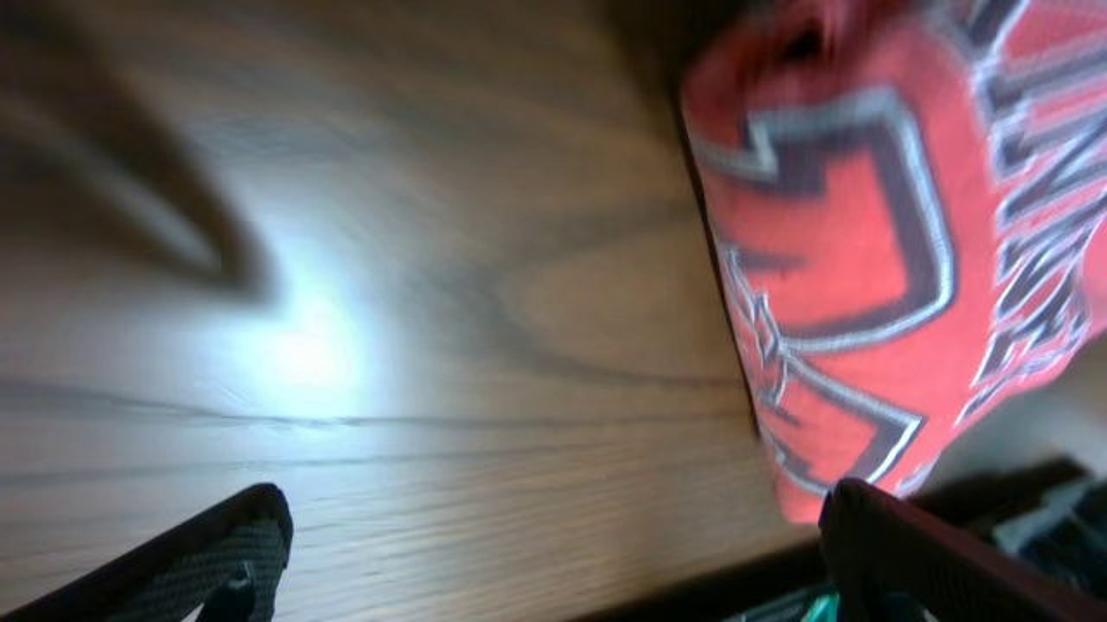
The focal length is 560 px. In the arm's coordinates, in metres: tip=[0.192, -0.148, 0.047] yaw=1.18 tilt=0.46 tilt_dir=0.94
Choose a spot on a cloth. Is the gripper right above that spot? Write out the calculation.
Cloth: pixel (896, 120)
Going straight down, the gripper lands at: (450, 332)
Gap right in the image ~ 0.074 m
Gap up in the image ~ 0.055 m
Image right, in the arm's axes = (cos(yaw), sin(yaw)) = (cos(1.18), sin(1.18)) = (0.381, 0.925)
Image up, in the arm's axes = (-sin(yaw), cos(yaw)) = (-0.925, 0.381)
Move = gap right * image right + gap up * image up = 0.074 * (0.381, 0.925) + 0.055 * (-0.925, 0.381) = (-0.023, 0.089) m
New position = tip + move = (0.192, -0.148) + (-0.023, 0.089) = (0.169, -0.059) m
Length of the move = sqrt((-0.023)**2 + 0.089**2) = 0.092 m
Lined up (within 0.02 m)? 0.092 >= 0.02, so no
